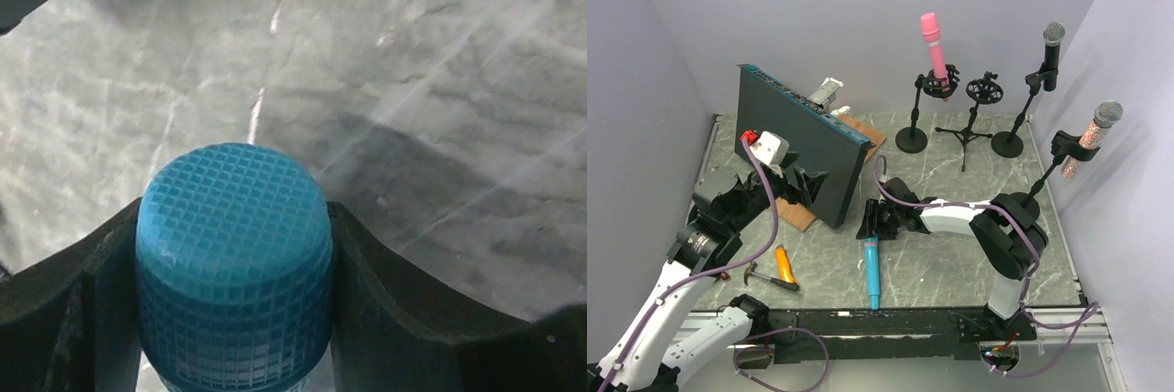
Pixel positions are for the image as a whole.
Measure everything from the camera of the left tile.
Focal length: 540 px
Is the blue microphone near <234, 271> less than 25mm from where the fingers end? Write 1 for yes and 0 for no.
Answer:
0
